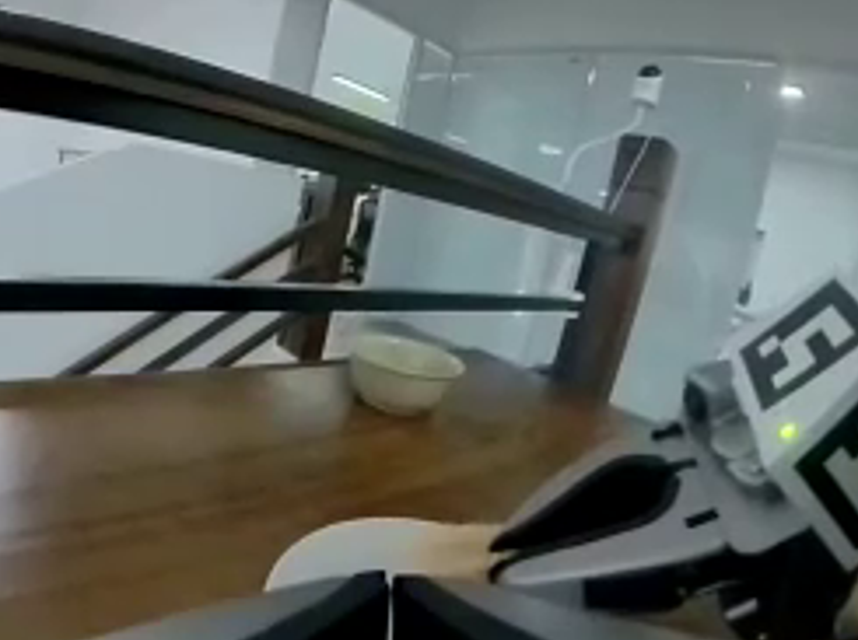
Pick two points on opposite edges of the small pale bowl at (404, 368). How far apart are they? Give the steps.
Actual span ≈ 9.8 cm
Opposite edges: (348, 363), (450, 387)
Span in pixels = √((450 - 348)² + (387 - 363)²) = 105 px
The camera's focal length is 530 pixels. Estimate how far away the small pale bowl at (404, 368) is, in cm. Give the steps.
Distance from the camera = focal length · actual span / span in pixels = 530 · 9.8 / 105 = 49.5 cm
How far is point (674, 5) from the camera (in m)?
2.700
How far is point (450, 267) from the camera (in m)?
3.833
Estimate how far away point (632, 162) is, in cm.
140.8
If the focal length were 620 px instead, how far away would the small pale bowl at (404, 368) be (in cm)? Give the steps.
Distance from the camera = focal length · actual span / span in pixels = 620 · 9.8 / 105 = 57.9 cm
